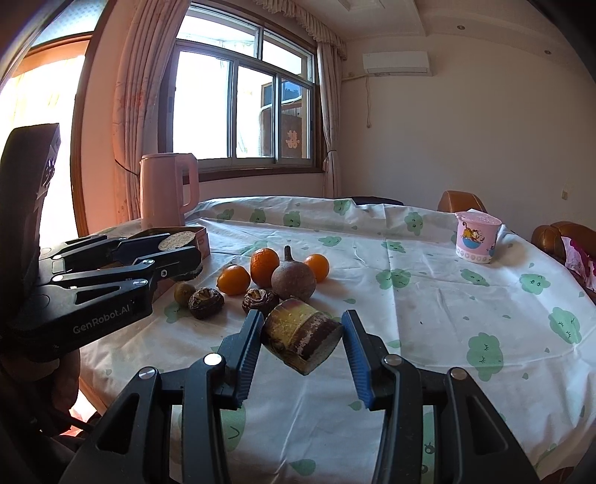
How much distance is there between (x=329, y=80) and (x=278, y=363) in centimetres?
270.5

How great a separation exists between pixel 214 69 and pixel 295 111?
3.511 feet

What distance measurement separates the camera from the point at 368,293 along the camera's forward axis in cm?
26.1

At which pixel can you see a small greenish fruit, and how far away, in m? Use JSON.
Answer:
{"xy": [184, 293], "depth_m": 0.225}

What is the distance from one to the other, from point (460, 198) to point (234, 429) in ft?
5.248

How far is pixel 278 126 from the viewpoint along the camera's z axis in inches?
72.66

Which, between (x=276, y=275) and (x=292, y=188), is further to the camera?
(x=292, y=188)

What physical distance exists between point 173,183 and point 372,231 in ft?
1.706

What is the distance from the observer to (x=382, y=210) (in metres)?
0.503

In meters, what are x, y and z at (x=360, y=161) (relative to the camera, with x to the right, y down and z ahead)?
(0.698, -1.115, 2.457)

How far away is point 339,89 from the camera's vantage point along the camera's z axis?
212.1 cm

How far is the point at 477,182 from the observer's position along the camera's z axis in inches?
69.65

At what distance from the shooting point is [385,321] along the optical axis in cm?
20.7

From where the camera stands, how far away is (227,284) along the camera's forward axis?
0.252 metres

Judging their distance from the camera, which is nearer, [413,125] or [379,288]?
[379,288]

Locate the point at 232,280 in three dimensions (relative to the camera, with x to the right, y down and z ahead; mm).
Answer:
(-77, 28, 253)

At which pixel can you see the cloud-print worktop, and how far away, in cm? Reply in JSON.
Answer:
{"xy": [428, 298], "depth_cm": 24.4}

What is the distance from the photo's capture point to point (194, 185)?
1.798 feet

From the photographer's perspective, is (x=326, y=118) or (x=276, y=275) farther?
(x=326, y=118)
